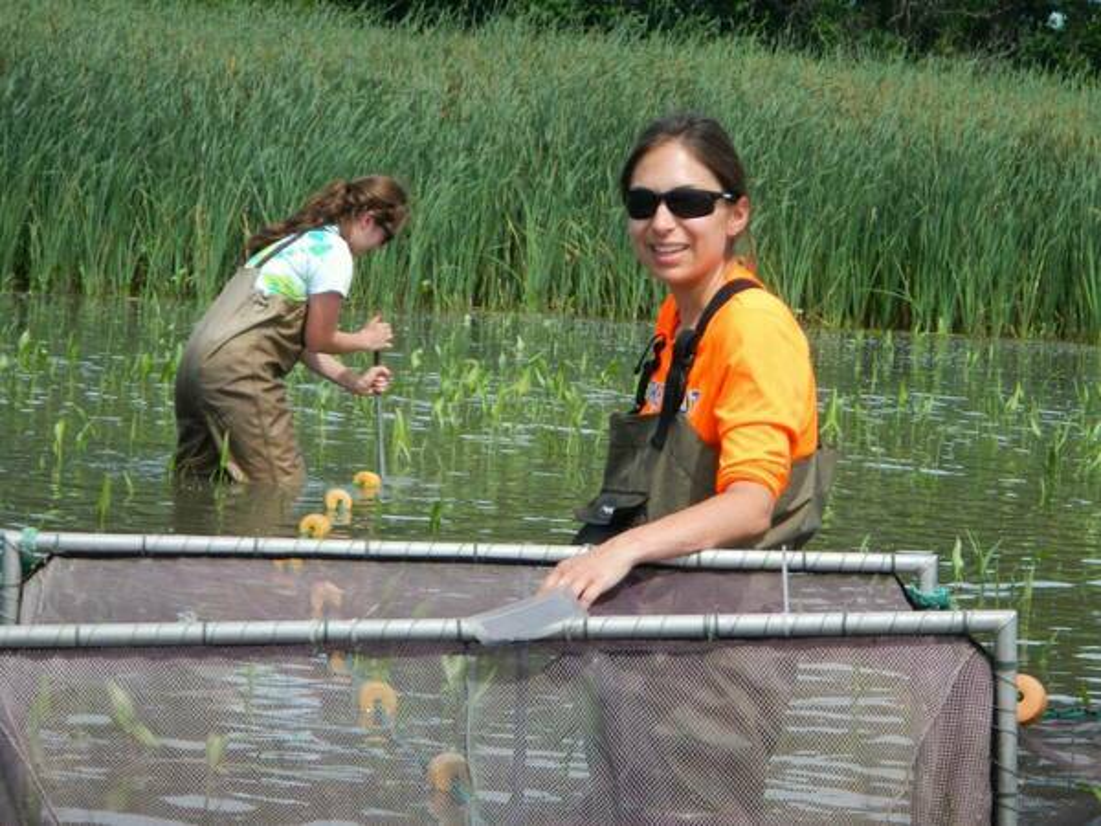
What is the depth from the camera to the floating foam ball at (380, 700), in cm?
569.4
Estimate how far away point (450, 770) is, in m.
5.751
